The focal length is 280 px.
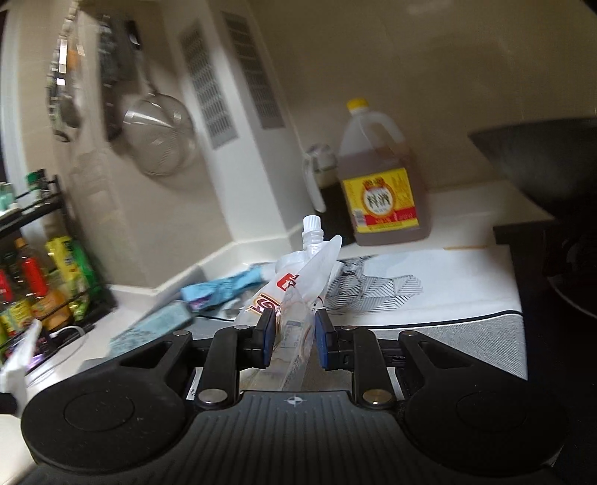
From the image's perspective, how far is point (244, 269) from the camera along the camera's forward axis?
59.1cm

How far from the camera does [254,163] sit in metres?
0.514

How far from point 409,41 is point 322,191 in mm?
349

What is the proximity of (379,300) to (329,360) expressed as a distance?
21.3 cm

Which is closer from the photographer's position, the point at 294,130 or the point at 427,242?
the point at 427,242

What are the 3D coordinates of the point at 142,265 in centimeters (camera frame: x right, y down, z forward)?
(-27.9, 2.9, 45.3)

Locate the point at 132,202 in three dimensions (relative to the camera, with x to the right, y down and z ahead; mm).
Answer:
(-297, -87, 442)

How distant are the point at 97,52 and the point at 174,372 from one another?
614 millimetres

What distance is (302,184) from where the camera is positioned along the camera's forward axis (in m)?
0.597

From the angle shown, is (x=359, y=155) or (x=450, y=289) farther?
(x=359, y=155)

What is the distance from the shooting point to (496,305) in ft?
0.651

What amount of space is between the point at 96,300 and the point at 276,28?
81.6cm

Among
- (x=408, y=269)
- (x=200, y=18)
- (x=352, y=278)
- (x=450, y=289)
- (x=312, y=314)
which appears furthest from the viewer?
(x=200, y=18)

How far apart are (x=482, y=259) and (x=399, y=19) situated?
464 millimetres

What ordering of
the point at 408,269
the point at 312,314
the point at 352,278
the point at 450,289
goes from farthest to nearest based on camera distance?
the point at 352,278 > the point at 408,269 > the point at 450,289 > the point at 312,314

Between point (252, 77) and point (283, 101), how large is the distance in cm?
9.9

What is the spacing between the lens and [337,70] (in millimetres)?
485

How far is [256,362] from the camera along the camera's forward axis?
0.309ft

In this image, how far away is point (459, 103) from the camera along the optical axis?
396 millimetres

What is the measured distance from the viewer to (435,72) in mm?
392

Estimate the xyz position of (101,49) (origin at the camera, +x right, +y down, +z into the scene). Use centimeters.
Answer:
(-38.3, -39.3, 33.8)

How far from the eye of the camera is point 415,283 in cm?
28.9

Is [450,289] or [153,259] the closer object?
[450,289]
